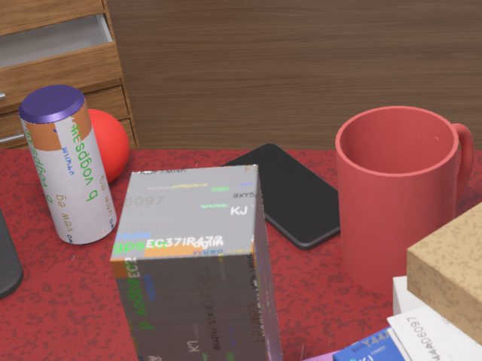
Distance from camera to the phone seen at (294, 197) minus distance to the point at (164, 248): what is it? Give it in cm. A rough figure will do. Tell me briefly. Looks like 31 centimeters.
Please compute the straight-line distance between the mug seen at (396, 199) and the can seen at (68, 163). Give it in cm. A rough figure will do. Tell me briefly. The distance is about 26 centimeters.
What's the range from the camera to the mug seen at (396, 199)? Give it in cm. A rough figure will do. Tell me briefly. The depth is 60 centimeters.
